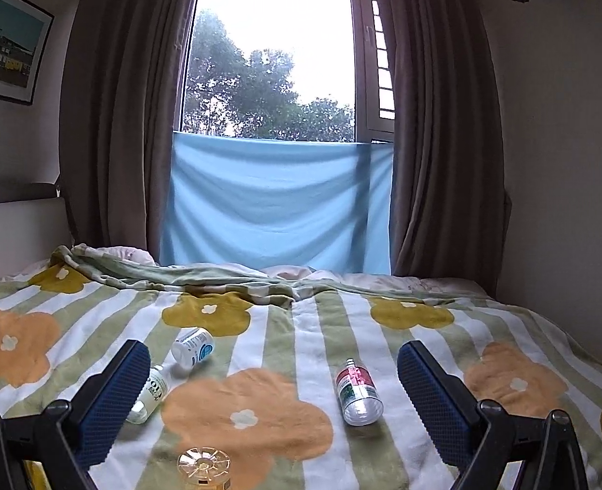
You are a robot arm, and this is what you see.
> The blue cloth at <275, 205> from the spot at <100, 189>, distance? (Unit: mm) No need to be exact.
Estimated: 802 mm.
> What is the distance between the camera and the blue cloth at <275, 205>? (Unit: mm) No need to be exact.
Approximately 1312 mm.
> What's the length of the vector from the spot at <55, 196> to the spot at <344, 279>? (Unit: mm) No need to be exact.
Best guess: 1337 mm.
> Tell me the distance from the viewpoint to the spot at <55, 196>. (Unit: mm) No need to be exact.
Its depth is about 1003 mm.
